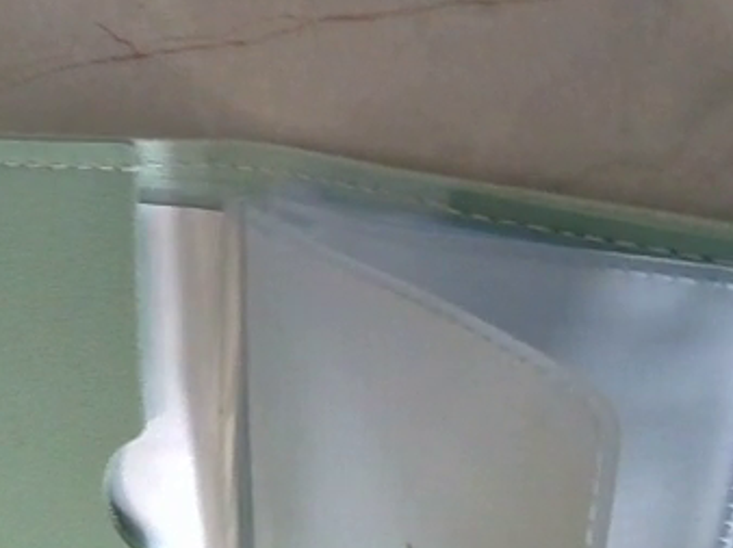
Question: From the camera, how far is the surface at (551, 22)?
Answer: around 9.0 cm

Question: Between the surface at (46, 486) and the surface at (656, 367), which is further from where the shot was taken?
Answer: the surface at (46, 486)

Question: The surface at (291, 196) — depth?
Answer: around 10.4 cm

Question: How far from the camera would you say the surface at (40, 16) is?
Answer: around 12.2 cm

